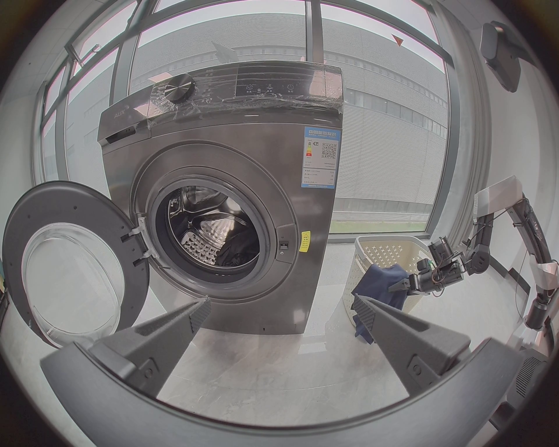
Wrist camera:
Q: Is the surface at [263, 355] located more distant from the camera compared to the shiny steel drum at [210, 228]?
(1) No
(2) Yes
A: (1)
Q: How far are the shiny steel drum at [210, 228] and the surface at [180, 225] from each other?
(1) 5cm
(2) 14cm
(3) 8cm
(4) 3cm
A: (2)
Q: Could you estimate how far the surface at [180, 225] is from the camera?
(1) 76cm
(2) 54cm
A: (2)
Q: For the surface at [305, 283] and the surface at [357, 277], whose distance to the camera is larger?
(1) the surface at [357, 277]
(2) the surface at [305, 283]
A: (1)
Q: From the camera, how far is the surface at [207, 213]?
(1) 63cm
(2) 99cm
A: (1)
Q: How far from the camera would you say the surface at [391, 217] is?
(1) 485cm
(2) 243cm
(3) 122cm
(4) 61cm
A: (3)
